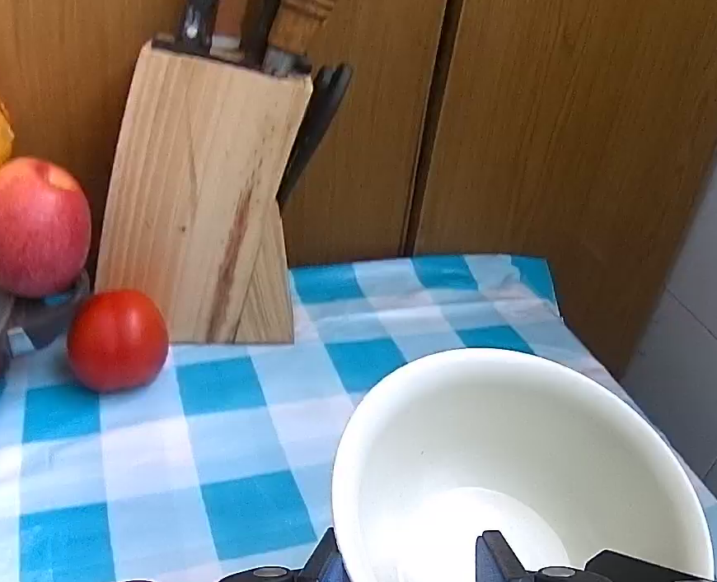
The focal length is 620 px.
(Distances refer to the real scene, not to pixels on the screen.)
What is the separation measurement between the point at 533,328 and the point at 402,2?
0.296 metres

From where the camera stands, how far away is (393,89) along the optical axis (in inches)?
19.23

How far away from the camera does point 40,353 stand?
0.421 meters

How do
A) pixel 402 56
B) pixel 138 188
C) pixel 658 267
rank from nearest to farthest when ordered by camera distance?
pixel 138 188 < pixel 402 56 < pixel 658 267

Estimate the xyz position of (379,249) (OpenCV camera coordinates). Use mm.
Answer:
(19, -38, 573)

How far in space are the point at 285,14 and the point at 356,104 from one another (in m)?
0.157

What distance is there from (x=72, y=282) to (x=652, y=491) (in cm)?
33.8

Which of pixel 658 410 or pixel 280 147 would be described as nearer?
pixel 280 147

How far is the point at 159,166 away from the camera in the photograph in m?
0.377

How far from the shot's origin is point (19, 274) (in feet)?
1.058

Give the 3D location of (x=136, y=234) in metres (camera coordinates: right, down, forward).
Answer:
(-0.150, -0.042, 0.398)

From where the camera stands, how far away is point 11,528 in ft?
0.946

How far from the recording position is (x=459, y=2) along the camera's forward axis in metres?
0.455

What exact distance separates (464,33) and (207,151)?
23.4 cm

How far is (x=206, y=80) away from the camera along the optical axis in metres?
0.353

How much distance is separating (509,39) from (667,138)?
0.234 m

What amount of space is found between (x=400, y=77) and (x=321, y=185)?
0.112 metres

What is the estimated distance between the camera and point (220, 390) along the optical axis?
40.7 centimetres

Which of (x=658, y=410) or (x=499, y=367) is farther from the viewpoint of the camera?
(x=658, y=410)

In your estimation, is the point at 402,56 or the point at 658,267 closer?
the point at 402,56

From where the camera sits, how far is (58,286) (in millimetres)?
345

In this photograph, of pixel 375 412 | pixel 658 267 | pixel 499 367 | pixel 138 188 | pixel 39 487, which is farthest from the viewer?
pixel 658 267

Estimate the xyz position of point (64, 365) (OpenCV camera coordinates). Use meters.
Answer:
(-0.215, 0.046, 0.412)
